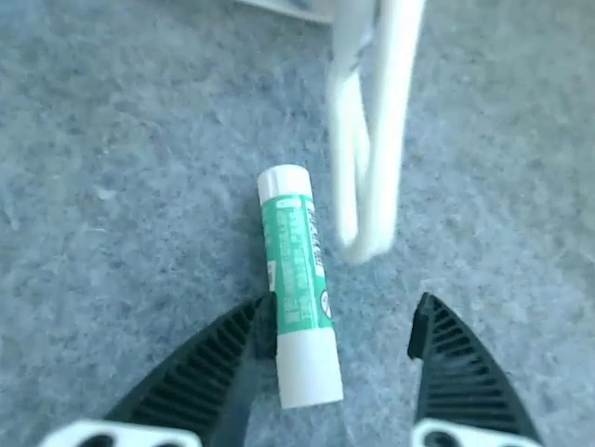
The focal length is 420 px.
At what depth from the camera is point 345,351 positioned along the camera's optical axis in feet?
0.49

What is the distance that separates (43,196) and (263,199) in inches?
3.17

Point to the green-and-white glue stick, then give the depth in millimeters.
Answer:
[297, 280], 138 millimeters

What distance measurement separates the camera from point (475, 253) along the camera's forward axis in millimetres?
174

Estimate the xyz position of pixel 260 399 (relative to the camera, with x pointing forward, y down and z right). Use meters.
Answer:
(0.138, 0.058, -0.016)

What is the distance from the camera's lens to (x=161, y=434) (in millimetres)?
75

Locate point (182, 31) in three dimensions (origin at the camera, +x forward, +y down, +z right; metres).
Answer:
(0.196, -0.090, -0.059)

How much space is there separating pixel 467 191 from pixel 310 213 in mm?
80

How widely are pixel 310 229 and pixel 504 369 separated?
0.293ft

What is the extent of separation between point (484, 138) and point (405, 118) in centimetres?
4.0

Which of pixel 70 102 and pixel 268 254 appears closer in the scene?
pixel 268 254

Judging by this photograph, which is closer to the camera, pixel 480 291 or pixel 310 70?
pixel 480 291

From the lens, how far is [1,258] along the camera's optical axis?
143mm

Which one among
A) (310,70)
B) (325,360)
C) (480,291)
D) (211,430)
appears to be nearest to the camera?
(211,430)

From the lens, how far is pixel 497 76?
0.723ft

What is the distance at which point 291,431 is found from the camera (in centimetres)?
13.6

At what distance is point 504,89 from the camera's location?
0.712 feet

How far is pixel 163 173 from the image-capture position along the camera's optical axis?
6.51 inches
